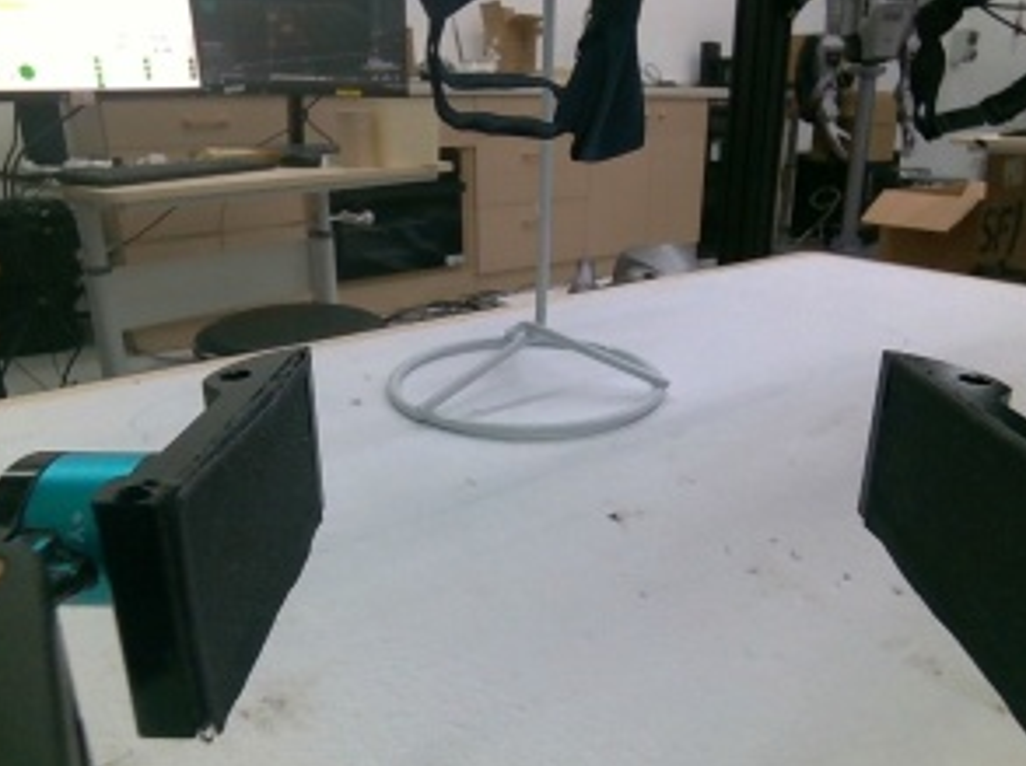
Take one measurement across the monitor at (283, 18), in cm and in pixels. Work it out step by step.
True size ≈ 52.1 cm
Edges: (192, 16), (406, 21)
Size in pixels = sqrt((406 - 192)^2 + (21 - 16)^2) = 214 px
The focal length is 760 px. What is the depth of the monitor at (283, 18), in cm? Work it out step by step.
Depth = focal length * true size / size in pixels = 760 * 52.1 / 214 = 185.0 cm
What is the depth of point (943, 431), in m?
0.09
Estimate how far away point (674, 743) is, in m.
0.17
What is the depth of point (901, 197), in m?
2.24
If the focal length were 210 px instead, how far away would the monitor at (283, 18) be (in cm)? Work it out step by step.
Depth = focal length * true size / size in pixels = 210 * 52.1 / 214 = 51.1 cm
